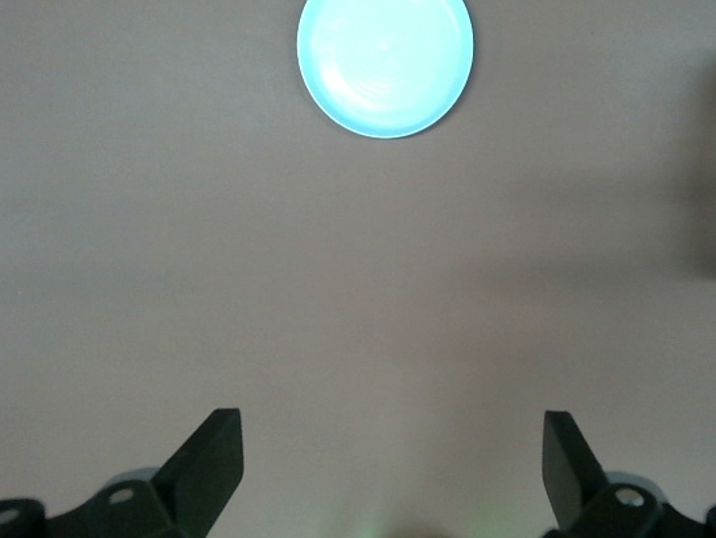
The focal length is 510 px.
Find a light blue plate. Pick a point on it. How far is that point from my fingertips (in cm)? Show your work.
Where the fingertips would meet: pixel (392, 440), depth ≈ 16.4 cm
Light blue plate: pixel (386, 29), depth ≈ 54.0 cm
Ahead = object depth − fingertip depth = 54.0 − 16.4 = 37.6 cm
Right of the fingertips ≈ -3.0 cm
Down from the fingertips ≈ -29.1 cm
Straight-line distance = √(ahead² + right² + down²) = √(37.6² + (-3.0)² + (-29.1)²) = 47.6 cm
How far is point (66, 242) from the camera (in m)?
0.612
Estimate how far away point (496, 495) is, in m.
0.669
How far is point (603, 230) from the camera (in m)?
0.586
